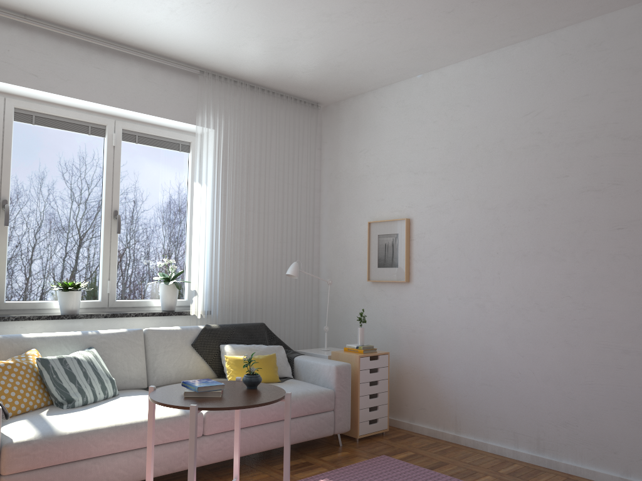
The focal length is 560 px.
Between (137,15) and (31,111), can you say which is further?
(31,111)

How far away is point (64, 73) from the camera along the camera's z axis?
3859mm

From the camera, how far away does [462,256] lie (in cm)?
420

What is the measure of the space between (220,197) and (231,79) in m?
1.01

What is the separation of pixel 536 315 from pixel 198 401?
2.41 meters

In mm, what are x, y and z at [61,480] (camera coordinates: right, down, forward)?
(-1256, 1118, 2694)

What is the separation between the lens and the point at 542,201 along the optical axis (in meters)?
3.76

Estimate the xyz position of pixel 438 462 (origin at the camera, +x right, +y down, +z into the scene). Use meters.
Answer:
(0.78, 1.42, 3.70)

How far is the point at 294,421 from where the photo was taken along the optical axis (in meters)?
3.68

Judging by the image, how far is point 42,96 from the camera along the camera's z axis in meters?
3.86

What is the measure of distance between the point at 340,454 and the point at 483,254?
175cm

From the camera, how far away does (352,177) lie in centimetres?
512

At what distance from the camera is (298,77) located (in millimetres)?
4688

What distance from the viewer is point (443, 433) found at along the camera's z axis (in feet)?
13.9

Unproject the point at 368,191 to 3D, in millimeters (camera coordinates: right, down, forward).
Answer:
(427, -520, 4955)

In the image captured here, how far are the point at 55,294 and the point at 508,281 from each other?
10.6ft

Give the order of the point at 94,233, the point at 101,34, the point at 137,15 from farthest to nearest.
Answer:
the point at 94,233, the point at 101,34, the point at 137,15

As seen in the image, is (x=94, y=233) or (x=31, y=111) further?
(x=94, y=233)

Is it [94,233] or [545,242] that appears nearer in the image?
[545,242]

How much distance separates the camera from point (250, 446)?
343cm

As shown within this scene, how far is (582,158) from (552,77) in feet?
1.99

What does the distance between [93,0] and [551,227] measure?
10.7ft

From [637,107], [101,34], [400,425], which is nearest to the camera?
[637,107]
